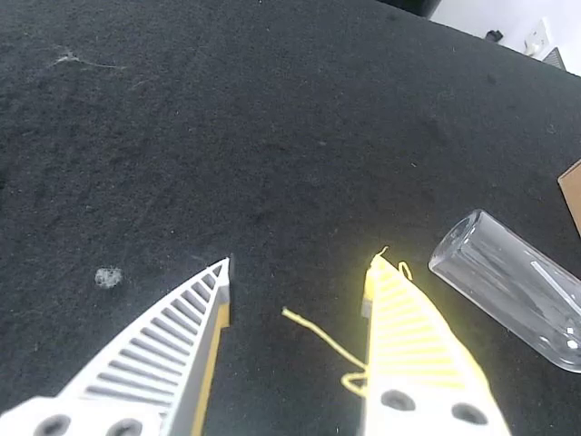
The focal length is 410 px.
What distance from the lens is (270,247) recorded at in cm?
22.1

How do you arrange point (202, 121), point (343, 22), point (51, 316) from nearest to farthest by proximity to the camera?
point (51, 316)
point (202, 121)
point (343, 22)

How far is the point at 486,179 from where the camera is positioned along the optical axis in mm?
288

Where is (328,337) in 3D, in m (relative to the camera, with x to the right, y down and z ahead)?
(0.024, 0.061, 0.201)

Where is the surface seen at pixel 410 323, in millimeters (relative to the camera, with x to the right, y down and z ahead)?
(33, 28, 102)

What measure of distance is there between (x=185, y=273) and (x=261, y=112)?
12.3 centimetres

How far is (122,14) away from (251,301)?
23.3 cm

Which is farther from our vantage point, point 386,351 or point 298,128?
point 298,128

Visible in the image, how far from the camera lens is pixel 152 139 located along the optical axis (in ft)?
0.780

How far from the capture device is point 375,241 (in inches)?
9.42

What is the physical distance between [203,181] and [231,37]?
13.7 cm

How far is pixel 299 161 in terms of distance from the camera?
0.254m

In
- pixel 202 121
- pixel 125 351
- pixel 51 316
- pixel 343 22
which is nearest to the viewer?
pixel 125 351

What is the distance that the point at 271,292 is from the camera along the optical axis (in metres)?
0.205

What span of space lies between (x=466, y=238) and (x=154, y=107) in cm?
19.4

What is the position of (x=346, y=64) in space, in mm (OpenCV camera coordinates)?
(53, -114, 321)

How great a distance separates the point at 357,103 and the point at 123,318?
8.34 inches

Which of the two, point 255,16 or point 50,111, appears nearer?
point 50,111

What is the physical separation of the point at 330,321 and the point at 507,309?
0.097 m

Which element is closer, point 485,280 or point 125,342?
point 125,342

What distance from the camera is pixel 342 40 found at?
0.339 m

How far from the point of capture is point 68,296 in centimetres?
18.6

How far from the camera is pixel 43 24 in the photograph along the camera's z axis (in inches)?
10.80
